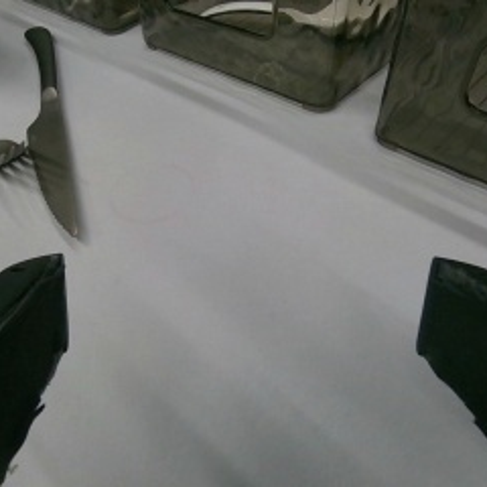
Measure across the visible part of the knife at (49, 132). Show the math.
Physical span ≈ 2.3 cm
Edges: (26, 136), (66, 130)
Span in the image = √((66 − 26)² + (136 − 130)²) = 40 px
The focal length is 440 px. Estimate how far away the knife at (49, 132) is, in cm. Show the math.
Distance = focal length × physical span / span in the image = 440 × 2.3 / 40 = 25.3 cm
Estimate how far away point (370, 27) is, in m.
0.219
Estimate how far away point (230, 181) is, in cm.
20.3
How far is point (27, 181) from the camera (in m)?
0.218
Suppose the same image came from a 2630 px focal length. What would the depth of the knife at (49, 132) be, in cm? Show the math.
Distance = focal length × physical span / span in the image = 2630 × 2.3 / 40 = 151.2 cm
